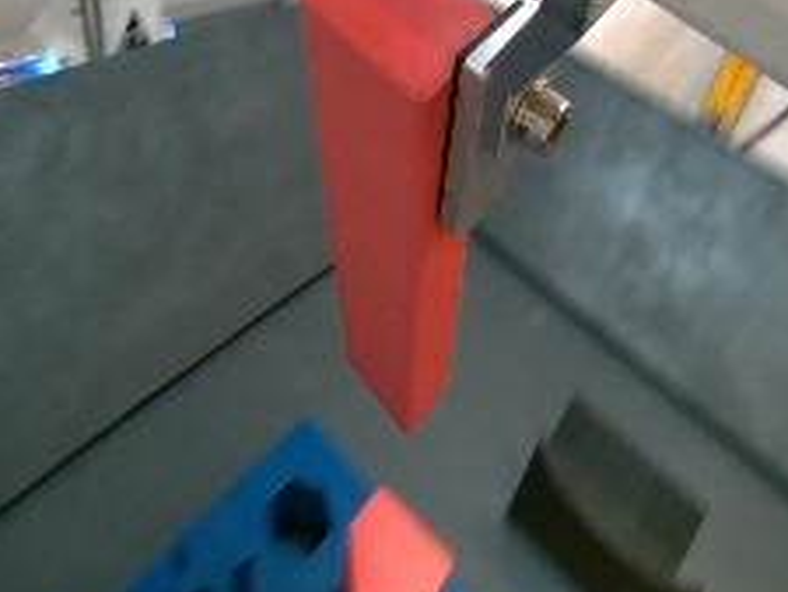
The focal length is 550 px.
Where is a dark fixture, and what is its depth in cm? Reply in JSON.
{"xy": [614, 513], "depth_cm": 45.5}
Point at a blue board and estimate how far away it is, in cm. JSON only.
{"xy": [232, 569], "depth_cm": 28.1}
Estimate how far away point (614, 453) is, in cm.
46.6
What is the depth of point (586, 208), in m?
0.621
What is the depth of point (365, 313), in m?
0.187
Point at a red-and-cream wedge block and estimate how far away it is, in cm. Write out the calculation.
Position in the image: (386, 576)
Opposite edges: (343, 572), (448, 581)
Size in the image = √((448 - 343)² + (581 - 572)²) = 105 px
Real size ≈ 5.7 cm
Distance = focal length · real size / size in the image = 550 · 5.7 / 105 = 29.9 cm
